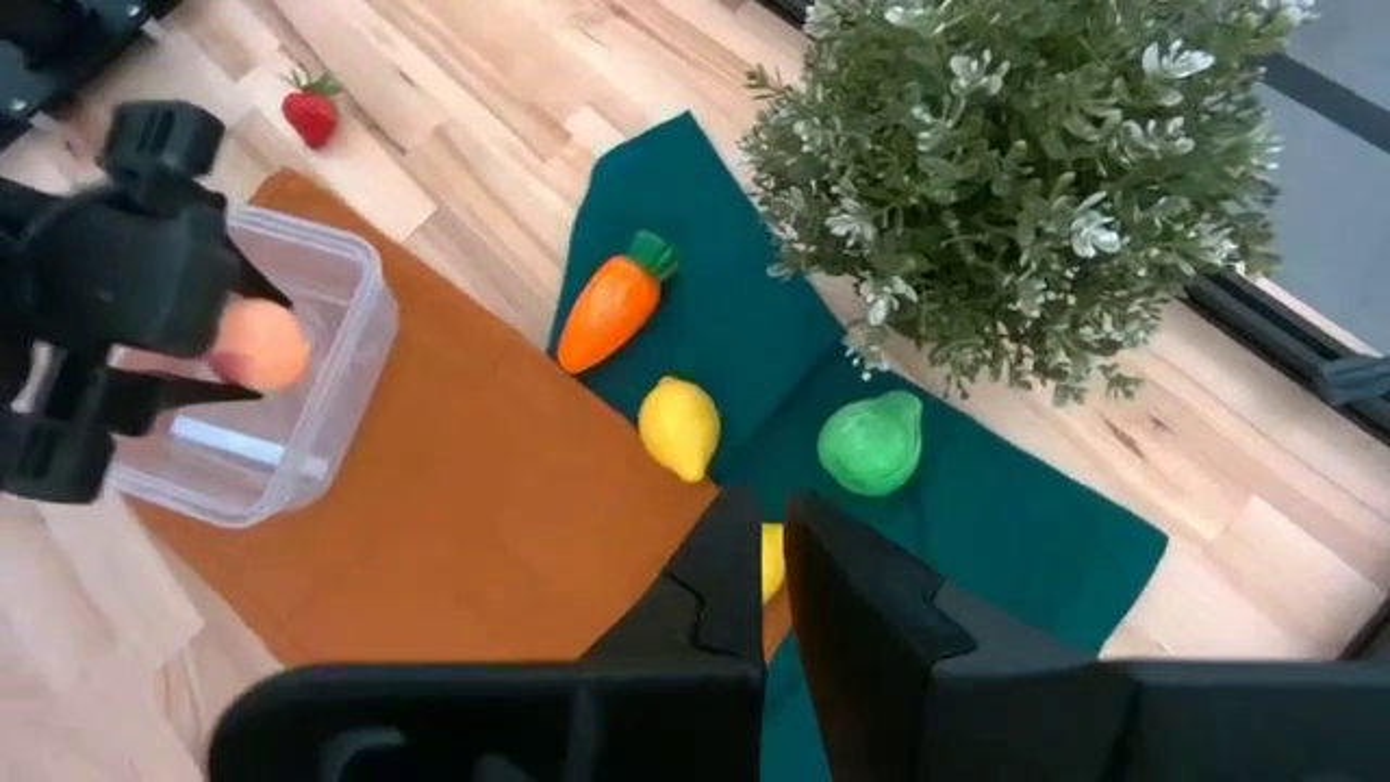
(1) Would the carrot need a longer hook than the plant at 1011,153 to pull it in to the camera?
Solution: yes
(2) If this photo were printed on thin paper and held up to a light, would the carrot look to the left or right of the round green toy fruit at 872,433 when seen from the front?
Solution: left
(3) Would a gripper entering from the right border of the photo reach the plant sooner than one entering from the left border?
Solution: yes
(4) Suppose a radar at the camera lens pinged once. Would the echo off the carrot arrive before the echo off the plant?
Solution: no
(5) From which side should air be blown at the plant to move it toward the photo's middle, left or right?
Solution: right
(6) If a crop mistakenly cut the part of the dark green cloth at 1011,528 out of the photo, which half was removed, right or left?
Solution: right
